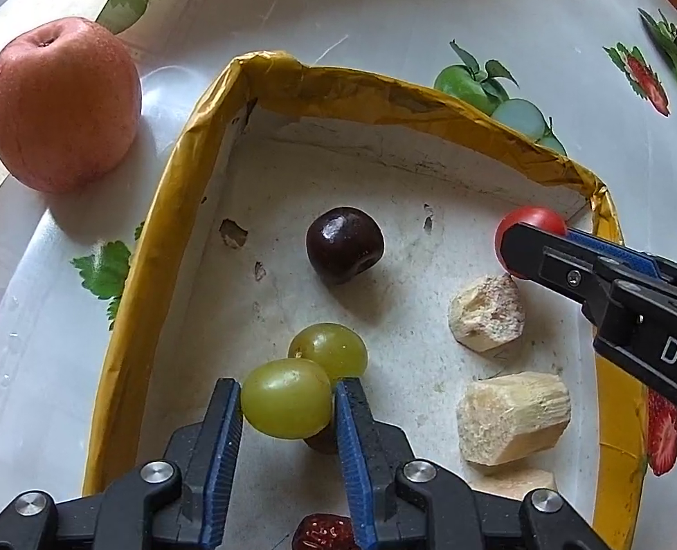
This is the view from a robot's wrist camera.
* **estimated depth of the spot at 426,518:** 70 mm
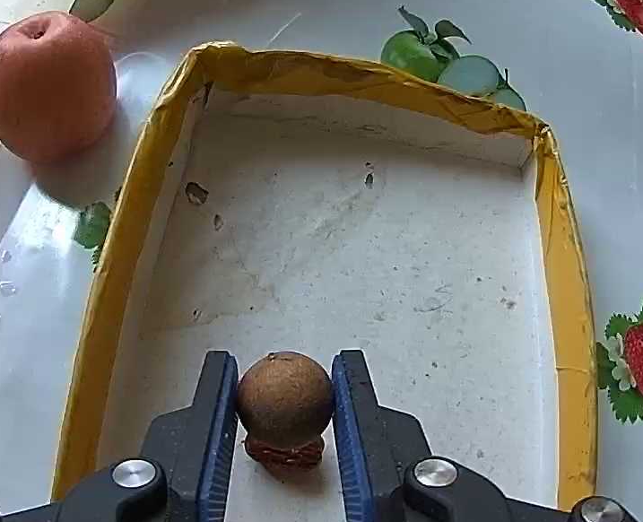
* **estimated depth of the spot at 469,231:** 268 mm
